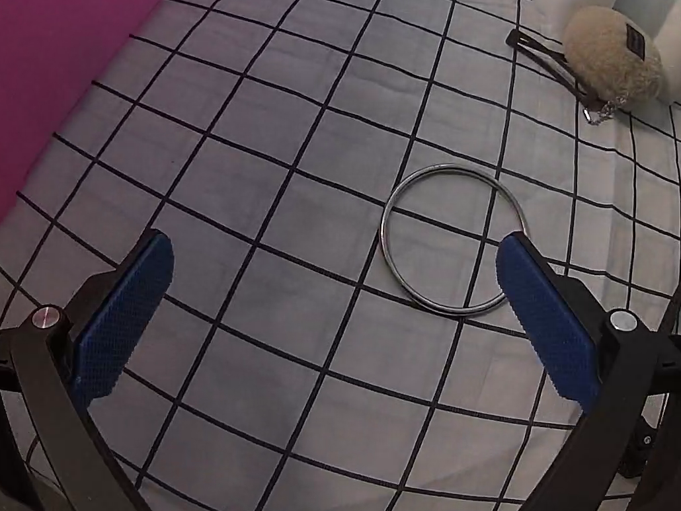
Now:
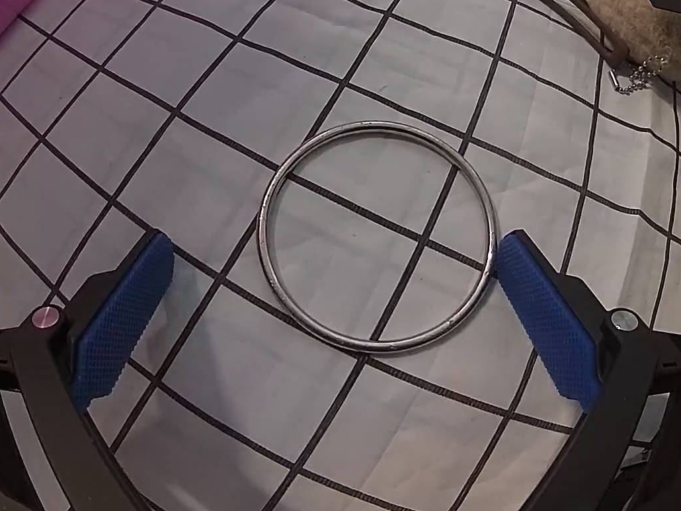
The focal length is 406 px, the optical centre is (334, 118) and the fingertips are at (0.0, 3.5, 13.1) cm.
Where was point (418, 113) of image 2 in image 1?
[466, 155]
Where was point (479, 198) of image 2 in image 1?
[514, 208]
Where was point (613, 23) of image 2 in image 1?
[585, 75]
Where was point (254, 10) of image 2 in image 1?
[330, 81]
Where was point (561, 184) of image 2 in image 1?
[560, 193]
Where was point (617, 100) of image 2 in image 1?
[590, 129]
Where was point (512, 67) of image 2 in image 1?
[519, 115]
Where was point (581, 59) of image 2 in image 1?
[563, 102]
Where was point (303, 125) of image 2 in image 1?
[392, 171]
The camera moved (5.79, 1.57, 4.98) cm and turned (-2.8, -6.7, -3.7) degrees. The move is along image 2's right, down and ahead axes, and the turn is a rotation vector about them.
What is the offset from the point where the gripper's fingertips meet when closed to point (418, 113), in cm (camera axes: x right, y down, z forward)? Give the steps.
Match in image 1: (466, 155)
Lens distortion: small
With the camera's turn undone = (466, 155) rotated by (2.8, 6.7, 3.7) degrees = (518, 147)
Shift in x = 518 - 418 = 100 px
Pixels from centre = 518 - 334 = 184 px
Depth = (focal length · move right - pixels from centre · move ahead) / shift = (406 · 5.79 - 184 · 4.98) / 100 = (2350.74 - 916.32) / 100 = 1434.42 / 100 = 14.3 cm
Right of the camera = (x - centre x) · depth / focal length = (418 - 334) · 14.3 / 406 = 3.0 cm
Down from the camera = (y - centre y) · depth / focal length = (113 - 118) · 14.3 / 406 = -0.2 cm
From the fingertips = (right, down, depth) - fingertips = (3.0, -0.2, 14.3) - (0.0, 3.5, 13.1) = (3.0, -3.7, 1.2) cm
Would the fingertips close on that exact spot? no
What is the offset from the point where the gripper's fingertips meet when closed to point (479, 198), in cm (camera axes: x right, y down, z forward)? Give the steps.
Match in image 1: (514, 208)
Lens distortion: too large to triangulate
Depth by eye ≈ 12.1 cm
Right of the camera ≈ 4.6 cm
Down from the camera ≈ 2.5 cm
From the fingertips = (right, down, depth) - fingertips = (4.6, 2.5, 12.1) - (0.0, 3.5, 13.1) = (4.6, -1.0, -1.0) cm
Would the fingertips close on that exact spot? maybe
